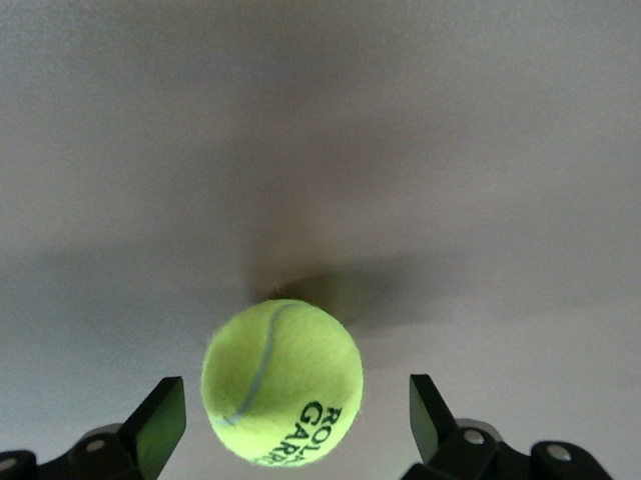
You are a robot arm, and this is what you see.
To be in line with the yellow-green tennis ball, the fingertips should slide 0.3 centimeters to the left.
